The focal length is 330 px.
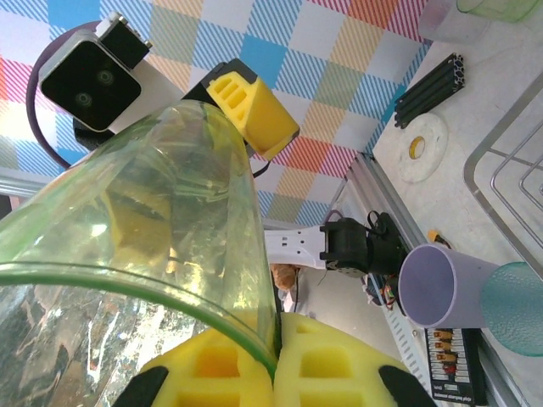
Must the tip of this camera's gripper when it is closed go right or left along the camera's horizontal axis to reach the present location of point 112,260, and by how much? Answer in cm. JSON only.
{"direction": "left", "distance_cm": 3.0}

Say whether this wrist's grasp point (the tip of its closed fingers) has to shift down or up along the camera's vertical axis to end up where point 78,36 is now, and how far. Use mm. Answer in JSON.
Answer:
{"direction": "up", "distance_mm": 127}

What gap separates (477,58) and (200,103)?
0.505 m

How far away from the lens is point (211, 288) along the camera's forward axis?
68 mm

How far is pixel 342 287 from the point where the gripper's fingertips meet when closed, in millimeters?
710

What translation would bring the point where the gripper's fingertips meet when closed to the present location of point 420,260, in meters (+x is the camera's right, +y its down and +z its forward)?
(0.172, 0.029, 0.284)

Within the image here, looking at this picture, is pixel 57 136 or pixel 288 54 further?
pixel 57 136

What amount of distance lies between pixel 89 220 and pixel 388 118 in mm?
783

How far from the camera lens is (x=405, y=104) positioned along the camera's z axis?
631 millimetres

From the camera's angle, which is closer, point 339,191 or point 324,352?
point 324,352

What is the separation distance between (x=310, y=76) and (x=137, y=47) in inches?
22.05

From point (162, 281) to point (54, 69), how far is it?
17.5 cm

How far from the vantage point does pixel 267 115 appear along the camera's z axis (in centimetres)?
15.8

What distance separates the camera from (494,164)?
44.3 centimetres

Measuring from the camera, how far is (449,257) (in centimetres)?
32.6

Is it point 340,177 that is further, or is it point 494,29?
point 340,177

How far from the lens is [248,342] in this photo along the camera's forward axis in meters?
0.070

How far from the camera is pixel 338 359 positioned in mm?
69

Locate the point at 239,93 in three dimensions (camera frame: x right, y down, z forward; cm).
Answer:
(-1.4, -5.7, 17.1)

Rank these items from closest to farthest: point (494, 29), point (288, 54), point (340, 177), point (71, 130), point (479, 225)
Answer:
point (479, 225) < point (494, 29) < point (288, 54) < point (71, 130) < point (340, 177)

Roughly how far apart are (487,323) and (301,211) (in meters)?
0.630

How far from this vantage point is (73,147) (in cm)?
75.1

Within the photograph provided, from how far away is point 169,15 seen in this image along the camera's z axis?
23.90 inches

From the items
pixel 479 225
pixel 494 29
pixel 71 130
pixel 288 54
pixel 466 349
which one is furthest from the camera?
pixel 71 130

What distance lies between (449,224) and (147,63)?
1.530 feet

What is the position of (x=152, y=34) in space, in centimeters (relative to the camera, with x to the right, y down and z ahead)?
(-21.7, -32.2, 62.4)

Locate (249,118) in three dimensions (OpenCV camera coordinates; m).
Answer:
(-0.008, -0.039, 0.152)
